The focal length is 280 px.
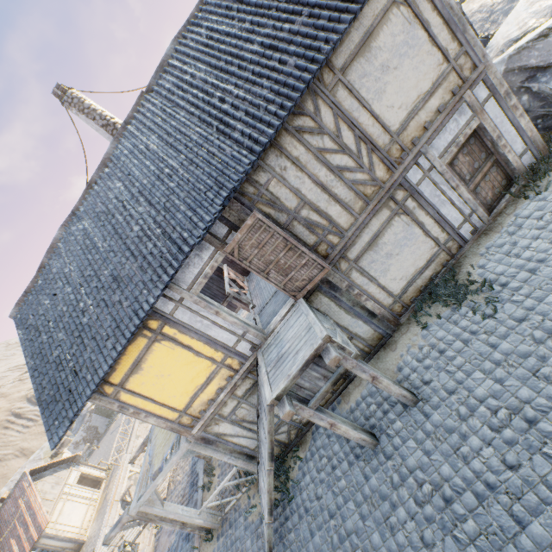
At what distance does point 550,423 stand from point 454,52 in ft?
23.5

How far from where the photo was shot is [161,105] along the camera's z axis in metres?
6.83

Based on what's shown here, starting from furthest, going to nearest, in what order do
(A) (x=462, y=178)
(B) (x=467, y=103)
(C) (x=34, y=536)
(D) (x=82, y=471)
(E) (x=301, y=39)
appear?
(D) (x=82, y=471), (C) (x=34, y=536), (A) (x=462, y=178), (B) (x=467, y=103), (E) (x=301, y=39)

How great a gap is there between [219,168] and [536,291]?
268 inches

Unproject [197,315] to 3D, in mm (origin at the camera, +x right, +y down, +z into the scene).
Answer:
(-1855, 933, 6559)

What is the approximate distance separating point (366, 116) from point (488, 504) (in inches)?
291

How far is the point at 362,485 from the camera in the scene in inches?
246

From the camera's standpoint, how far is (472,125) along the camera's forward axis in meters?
6.32

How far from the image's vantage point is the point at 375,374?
5.72 m

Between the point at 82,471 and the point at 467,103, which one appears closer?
the point at 467,103

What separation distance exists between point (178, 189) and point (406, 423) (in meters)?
7.23

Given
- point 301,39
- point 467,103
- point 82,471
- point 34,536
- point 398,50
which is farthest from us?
point 82,471

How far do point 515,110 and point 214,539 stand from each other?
49.2 ft

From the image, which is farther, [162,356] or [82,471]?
[82,471]

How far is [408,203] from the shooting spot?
6680 mm

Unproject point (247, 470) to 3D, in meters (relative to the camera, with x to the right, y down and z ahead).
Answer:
(-0.90, 6.27, 8.89)

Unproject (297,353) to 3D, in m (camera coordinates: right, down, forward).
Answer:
(0.43, 1.59, 5.68)

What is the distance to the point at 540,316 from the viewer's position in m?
5.28

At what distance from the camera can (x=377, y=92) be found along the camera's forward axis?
5.73 m

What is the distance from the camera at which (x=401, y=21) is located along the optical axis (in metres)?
5.39

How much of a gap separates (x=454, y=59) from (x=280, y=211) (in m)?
4.80

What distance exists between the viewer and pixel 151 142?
22.3 feet

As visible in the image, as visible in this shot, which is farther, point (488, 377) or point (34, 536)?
point (34, 536)
